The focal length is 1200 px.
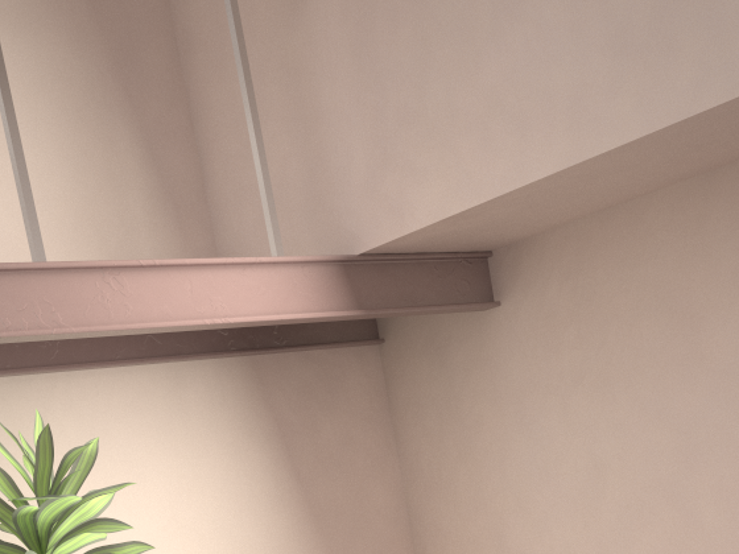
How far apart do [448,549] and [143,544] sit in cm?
187

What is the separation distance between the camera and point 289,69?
467cm

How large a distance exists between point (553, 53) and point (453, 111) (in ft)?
1.37

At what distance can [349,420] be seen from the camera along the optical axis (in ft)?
16.9

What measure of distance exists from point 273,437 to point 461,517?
861mm

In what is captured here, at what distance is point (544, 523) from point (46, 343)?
6.50ft

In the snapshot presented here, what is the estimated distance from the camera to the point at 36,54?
4763 mm

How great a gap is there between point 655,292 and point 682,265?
14 centimetres

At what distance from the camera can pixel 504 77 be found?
390 centimetres

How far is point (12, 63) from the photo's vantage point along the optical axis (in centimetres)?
469

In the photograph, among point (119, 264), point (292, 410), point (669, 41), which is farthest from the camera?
point (292, 410)

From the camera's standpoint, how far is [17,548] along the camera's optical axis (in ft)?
11.2

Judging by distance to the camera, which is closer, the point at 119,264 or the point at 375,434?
the point at 119,264

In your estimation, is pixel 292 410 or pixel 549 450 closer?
pixel 549 450

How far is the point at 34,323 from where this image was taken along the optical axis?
11.7ft

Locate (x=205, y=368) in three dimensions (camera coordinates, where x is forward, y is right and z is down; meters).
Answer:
(4.76, -0.64, 0.35)

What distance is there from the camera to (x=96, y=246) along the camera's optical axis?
15.5 ft

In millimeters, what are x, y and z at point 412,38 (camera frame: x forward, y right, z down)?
(4196, 136, -712)

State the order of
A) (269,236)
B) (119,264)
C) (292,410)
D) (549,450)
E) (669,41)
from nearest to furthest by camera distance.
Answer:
(669,41), (119,264), (269,236), (549,450), (292,410)

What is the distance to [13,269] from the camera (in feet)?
11.7

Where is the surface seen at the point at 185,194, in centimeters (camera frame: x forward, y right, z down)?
(503, -72, -30)

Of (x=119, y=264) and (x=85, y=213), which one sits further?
(x=85, y=213)

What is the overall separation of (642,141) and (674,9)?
1.08 feet
